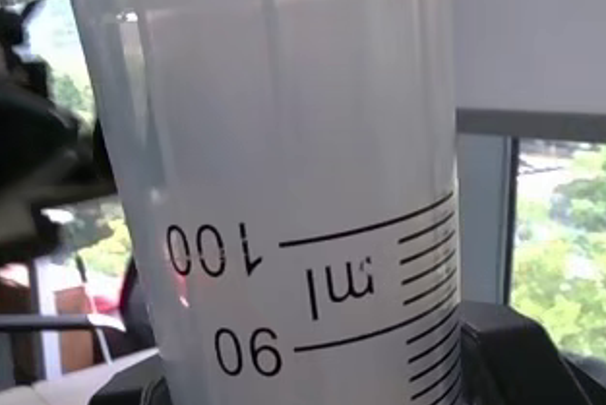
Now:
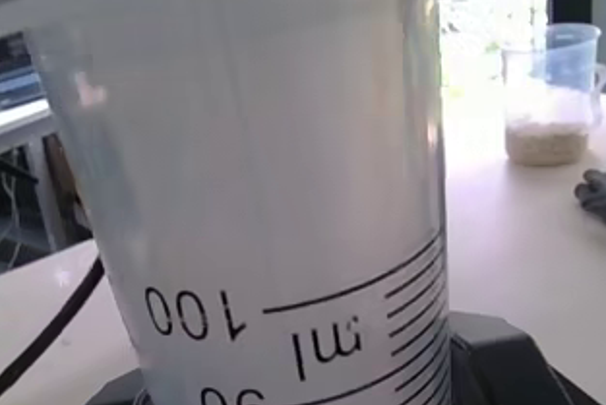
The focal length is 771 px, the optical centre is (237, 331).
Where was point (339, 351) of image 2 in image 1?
moved
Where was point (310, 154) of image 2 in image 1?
moved
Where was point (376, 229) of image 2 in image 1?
moved
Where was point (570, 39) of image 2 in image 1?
hidden
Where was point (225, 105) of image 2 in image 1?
moved
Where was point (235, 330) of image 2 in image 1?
moved
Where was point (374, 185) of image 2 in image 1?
moved
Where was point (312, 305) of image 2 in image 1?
moved
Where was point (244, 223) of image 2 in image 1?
moved
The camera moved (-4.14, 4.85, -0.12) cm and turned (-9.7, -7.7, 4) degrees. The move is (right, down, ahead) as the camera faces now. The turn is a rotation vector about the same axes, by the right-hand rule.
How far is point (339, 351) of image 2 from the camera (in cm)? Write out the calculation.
In image 1: it moved, so can't triangulate
Depth by eye ≈ 7.0 cm
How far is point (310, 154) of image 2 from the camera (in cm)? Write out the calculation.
In image 1: it moved, so can't triangulate
Depth by eye ≈ 6.3 cm
